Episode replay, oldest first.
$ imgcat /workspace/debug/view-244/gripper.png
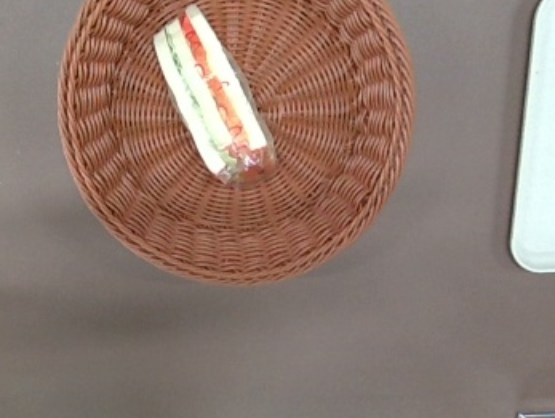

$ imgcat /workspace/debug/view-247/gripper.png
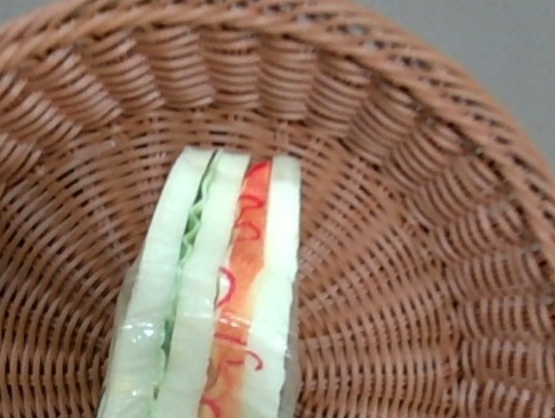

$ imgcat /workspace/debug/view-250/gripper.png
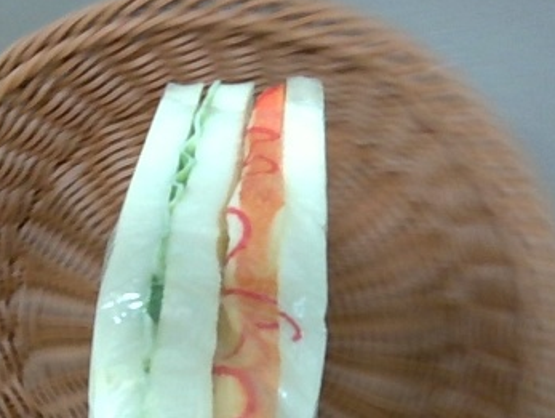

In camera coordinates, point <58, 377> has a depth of 30.7 cm.
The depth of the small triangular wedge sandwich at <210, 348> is 12.3 cm.
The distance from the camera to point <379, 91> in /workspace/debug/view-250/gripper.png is 24.6 cm.
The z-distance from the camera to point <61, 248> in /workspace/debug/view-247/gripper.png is 25.4 cm.
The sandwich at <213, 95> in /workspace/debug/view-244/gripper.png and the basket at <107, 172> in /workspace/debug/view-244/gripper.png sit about 13.4 cm from each other.
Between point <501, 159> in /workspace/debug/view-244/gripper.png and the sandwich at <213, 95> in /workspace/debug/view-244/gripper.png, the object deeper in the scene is point <501, 159> in /workspace/debug/view-244/gripper.png.
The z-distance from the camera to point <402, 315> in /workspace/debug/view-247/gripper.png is 26.8 cm.
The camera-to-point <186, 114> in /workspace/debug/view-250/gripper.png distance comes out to 18.1 cm.
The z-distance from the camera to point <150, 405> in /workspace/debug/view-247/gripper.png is 16.3 cm.
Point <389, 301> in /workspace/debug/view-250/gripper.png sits 28.8 cm from the camera.
